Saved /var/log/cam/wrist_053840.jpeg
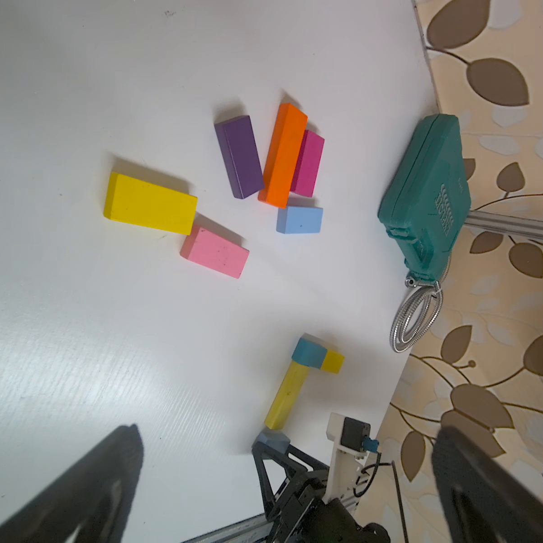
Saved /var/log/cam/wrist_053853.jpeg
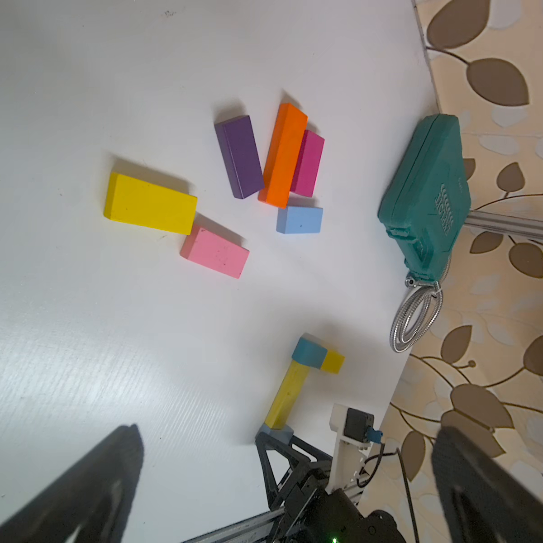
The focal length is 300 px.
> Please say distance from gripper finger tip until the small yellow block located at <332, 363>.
38.9 centimetres.
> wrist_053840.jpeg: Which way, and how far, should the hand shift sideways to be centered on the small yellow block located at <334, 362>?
Right: 7.3 centimetres.
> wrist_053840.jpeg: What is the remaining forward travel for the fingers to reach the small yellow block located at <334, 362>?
30.0 centimetres.
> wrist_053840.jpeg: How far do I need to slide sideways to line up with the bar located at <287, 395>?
Left: 0.1 centimetres.
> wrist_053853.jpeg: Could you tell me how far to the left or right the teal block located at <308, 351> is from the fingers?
Right: 2.7 centimetres.
